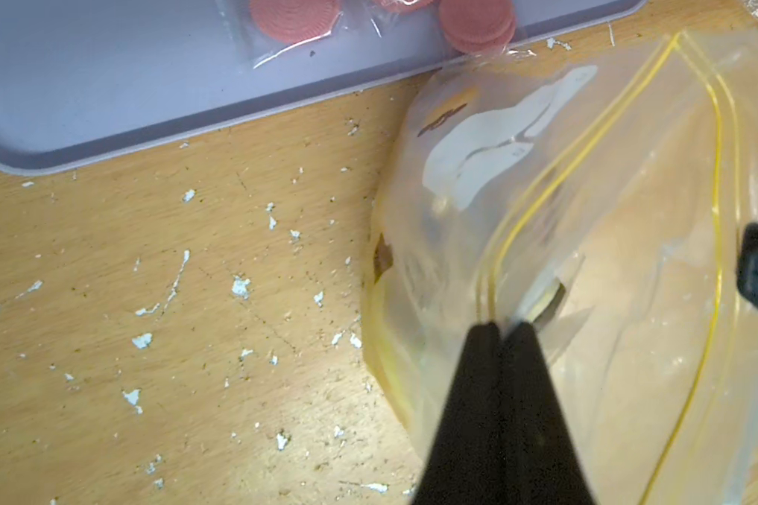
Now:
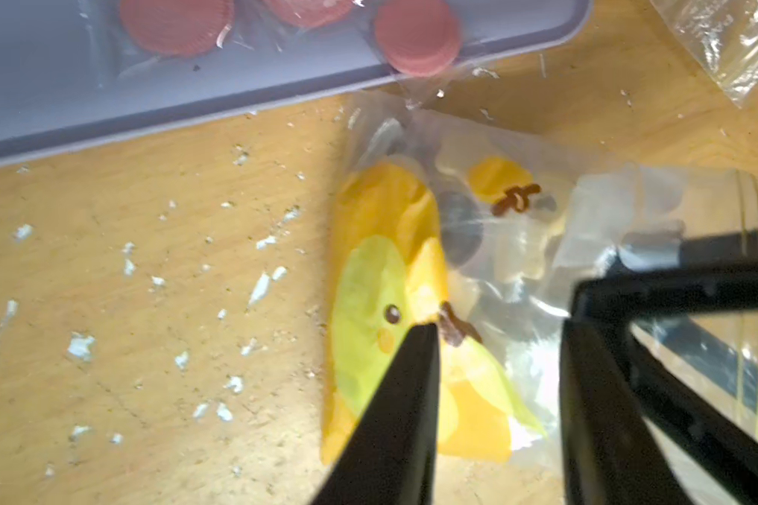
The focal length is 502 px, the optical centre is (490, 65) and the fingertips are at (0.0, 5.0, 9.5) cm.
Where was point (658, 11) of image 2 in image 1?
out of view
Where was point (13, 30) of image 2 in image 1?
[168, 28]
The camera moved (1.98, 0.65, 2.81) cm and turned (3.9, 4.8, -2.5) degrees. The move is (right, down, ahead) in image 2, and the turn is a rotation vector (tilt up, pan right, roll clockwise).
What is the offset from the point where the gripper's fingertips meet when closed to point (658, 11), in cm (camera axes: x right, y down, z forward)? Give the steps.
In image 1: out of view, so can't triangulate
Depth ≈ 30.5 cm
Right of the camera ≈ 10.2 cm
Down from the camera ≈ -3.1 cm
Offset = (right, down, depth) − fingertips = (10.2, -3.1, 30.5) − (0.0, 5.0, 9.5) = (10.2, -8.1, 21.0) cm
Between the fingers? no
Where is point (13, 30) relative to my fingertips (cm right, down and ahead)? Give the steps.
In image 1: (168, 28)
Lens distortion: small
Without the rotation = (168, 28) rotated by (-3.9, -4.8, 2.5) degrees = (108, 45)
Parallax in x = 108 − 13 = 95 px
Pixels from centre = 108 − 490 = -382 px
Depth = (focal length × move right − pixels from centre × move ahead) ÷ parallax = (502 × 1.98 − (-382) × 2.81) ÷ 95 = (993.96 − (-1073.42)) ÷ 95 = 2067.38 ÷ 95 = 21.8 cm
Right of the camera = (x − centre x) × depth ÷ focal length = (13 − 490) × 21.8 ÷ 502 = -20.7 cm
Down from the camera = (y − centre y) × depth ÷ focal length = (30 − 65) × 21.8 ÷ 502 = -1.5 cm
Offset = (right, down, depth) − fingertips = (-20.7, -1.5, 21.8) − (0.0, 5.0, 9.5) = (-20.7, -6.5, 12.3) cm
Between the fingers? no
